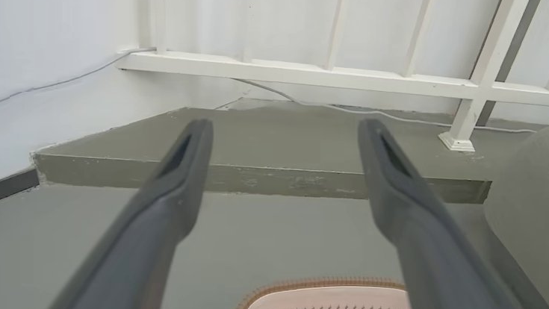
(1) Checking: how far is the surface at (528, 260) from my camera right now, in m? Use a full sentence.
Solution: The distance between the lens and the surface at (528, 260) is 0.608 metres.
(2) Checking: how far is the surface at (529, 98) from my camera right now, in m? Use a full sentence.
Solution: The distance between the lens and the surface at (529, 98) is 0.912 metres.
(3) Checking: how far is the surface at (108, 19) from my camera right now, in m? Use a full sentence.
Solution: The distance between the lens and the surface at (108, 19) is 0.717 metres.
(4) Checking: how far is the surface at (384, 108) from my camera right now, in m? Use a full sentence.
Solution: The distance between the lens and the surface at (384, 108) is 1.122 metres.
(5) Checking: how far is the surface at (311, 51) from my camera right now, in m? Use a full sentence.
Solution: The distance between the lens and the surface at (311, 51) is 0.977 metres.
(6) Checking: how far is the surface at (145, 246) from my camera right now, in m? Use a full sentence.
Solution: The distance between the lens and the surface at (145, 246) is 0.073 metres.
